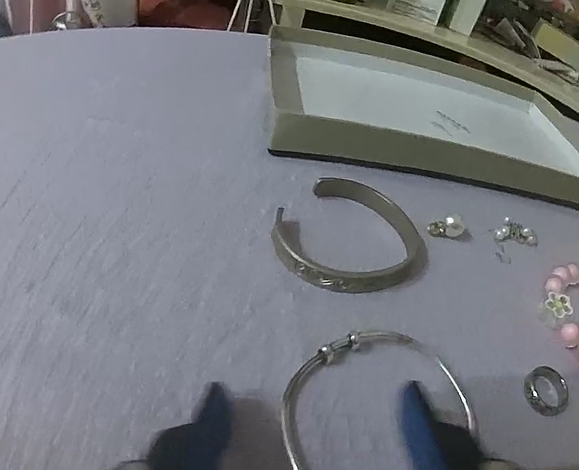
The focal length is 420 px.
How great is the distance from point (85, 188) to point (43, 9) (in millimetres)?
1004

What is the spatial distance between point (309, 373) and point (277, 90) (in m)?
0.22

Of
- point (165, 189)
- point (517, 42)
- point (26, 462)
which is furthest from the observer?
point (517, 42)

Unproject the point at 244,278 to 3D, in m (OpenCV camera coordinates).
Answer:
(-0.018, 0.017, 0.162)

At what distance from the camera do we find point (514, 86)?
1.264ft

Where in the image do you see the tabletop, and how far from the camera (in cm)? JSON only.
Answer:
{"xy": [47, 256], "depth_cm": 15.5}

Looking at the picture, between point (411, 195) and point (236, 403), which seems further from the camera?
point (411, 195)

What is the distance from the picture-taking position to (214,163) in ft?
0.71

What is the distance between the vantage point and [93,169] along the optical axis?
200mm

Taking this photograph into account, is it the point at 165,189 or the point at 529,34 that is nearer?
the point at 165,189

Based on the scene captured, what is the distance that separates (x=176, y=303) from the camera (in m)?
0.15

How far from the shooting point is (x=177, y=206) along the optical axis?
0.19m

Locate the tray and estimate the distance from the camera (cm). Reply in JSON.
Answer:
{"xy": [427, 121], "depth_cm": 30.6}

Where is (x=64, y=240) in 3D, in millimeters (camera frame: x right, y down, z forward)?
(-98, 0, 162)

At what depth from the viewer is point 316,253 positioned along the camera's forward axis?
17.9cm

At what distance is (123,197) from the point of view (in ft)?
0.61

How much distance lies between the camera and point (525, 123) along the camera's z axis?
14.56 inches

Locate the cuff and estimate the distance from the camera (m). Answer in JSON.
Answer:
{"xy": [349, 256], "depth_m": 0.180}

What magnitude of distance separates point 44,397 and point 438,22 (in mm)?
931

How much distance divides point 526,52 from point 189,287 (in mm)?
1001

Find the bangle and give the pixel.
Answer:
(376, 433)
